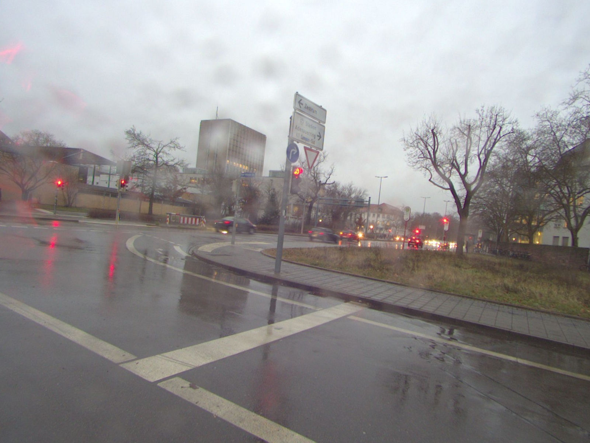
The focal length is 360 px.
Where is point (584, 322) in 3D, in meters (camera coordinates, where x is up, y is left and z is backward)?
(-2.29, -6.81, -8.53)

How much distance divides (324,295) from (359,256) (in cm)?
856

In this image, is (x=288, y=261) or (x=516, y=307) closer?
(x=516, y=307)

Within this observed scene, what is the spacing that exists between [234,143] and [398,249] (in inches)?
564

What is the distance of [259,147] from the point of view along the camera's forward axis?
11.2m

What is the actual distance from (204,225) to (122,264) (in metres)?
22.6

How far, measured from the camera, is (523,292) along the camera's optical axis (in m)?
10.9

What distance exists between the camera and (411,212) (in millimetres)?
30720

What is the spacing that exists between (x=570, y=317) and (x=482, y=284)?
296 centimetres

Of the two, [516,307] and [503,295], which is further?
[503,295]

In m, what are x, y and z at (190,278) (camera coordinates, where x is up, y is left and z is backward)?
(-1.36, 2.63, -9.09)

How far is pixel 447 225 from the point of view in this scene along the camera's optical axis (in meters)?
43.2

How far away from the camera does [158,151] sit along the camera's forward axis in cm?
5565

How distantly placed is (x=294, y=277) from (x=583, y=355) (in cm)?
656

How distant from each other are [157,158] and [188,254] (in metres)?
46.5

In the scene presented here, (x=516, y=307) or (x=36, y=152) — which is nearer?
(x=516, y=307)

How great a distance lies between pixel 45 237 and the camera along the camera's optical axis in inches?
510

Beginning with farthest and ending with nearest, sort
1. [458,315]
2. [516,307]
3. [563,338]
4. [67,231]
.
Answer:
1. [67,231]
2. [516,307]
3. [458,315]
4. [563,338]

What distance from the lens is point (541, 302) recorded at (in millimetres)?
9967

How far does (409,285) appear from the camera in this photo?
1102 cm

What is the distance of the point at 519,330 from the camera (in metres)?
7.22

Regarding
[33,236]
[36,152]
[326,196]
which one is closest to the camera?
[33,236]

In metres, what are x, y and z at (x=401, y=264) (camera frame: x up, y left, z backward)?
(-1.52, -3.93, -13.37)
